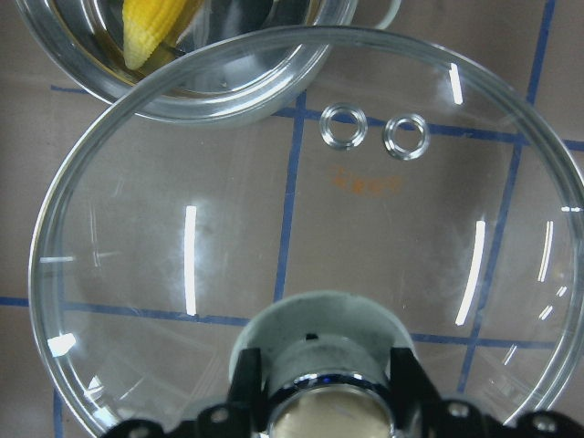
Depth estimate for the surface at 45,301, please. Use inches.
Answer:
roughly 7.4 inches
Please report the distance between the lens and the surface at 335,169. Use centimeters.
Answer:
roughly 44.9 centimeters
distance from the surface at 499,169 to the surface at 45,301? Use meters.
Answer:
roughly 0.435 meters
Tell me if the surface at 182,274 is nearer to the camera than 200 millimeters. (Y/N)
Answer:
N
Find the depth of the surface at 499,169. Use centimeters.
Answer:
roughly 45.5 centimeters
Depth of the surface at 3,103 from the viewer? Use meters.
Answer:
roughly 0.424 meters
